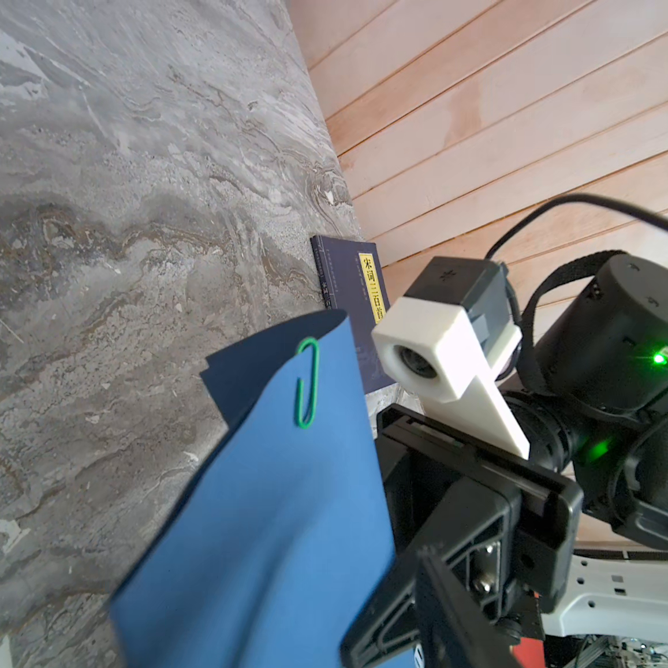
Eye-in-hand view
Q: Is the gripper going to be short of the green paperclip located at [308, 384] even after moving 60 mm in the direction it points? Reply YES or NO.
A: NO
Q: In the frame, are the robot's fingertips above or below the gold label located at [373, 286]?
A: below
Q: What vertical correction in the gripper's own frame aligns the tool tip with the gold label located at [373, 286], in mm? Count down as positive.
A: 70
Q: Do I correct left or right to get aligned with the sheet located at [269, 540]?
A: left
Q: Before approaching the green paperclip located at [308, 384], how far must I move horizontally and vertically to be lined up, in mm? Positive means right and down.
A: (-4, -31)
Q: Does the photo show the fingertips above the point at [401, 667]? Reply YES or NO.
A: YES
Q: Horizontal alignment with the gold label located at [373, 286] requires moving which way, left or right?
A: right
